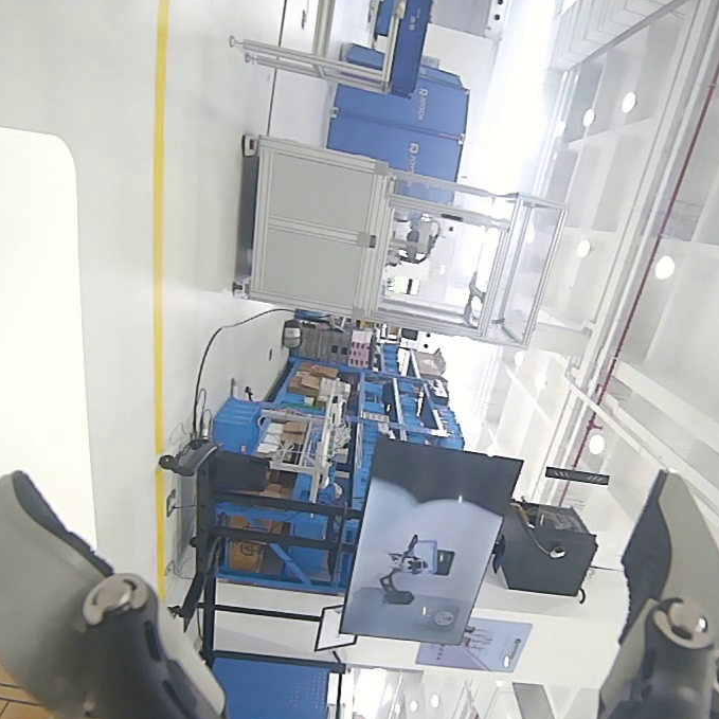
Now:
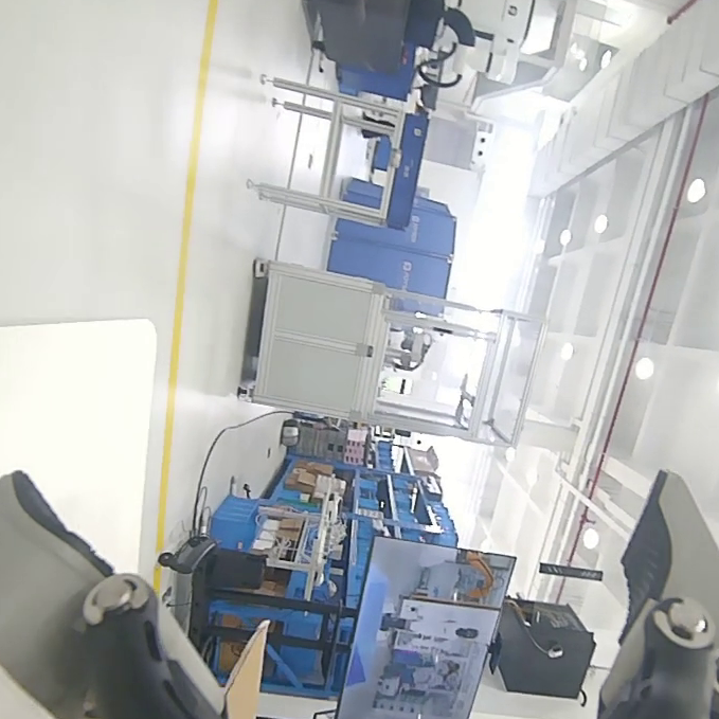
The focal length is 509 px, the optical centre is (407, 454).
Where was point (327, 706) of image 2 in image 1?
[335, 602]
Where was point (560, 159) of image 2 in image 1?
[586, 24]
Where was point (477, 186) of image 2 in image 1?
[492, 56]
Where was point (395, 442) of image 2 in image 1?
[401, 344]
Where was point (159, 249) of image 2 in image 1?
[132, 115]
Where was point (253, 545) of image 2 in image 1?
[257, 449]
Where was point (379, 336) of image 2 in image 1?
[383, 223]
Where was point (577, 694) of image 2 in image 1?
[576, 592]
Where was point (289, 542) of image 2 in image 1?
[293, 445]
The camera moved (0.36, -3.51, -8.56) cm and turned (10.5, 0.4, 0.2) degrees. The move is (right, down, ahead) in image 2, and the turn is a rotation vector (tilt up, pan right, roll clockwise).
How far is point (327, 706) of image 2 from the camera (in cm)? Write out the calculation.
Same point in image 1: (335, 602)
Lens distortion: small
Without the rotation = (335, 602) rotated by (-10.5, -0.4, -0.2) degrees = (327, 711)
Parallax in y = 711 - 706 = 5 px, too small to triangulate
Depth by eye ≈ 310.4 cm
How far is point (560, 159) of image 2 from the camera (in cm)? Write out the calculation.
Same point in image 1: (586, 24)
Lens distortion: too large to triangulate
Depth by eye ≈ 773.6 cm
